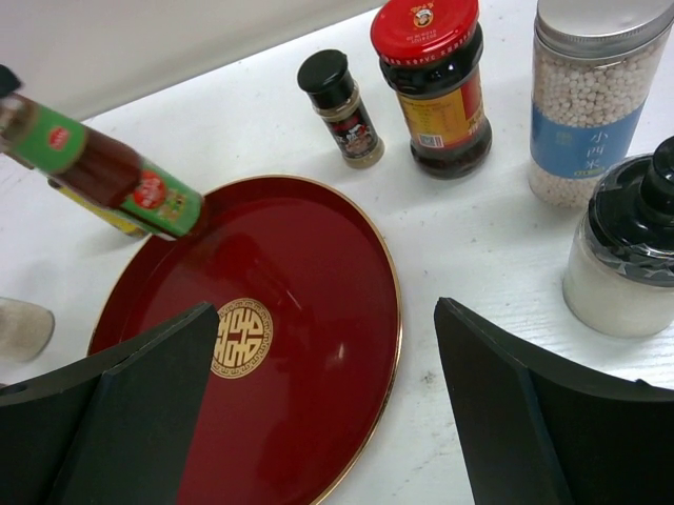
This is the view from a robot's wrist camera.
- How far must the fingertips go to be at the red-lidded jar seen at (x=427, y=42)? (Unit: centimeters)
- 17.6 centimeters
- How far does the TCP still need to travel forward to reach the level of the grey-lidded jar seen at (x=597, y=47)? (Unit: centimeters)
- 10.9 centimeters
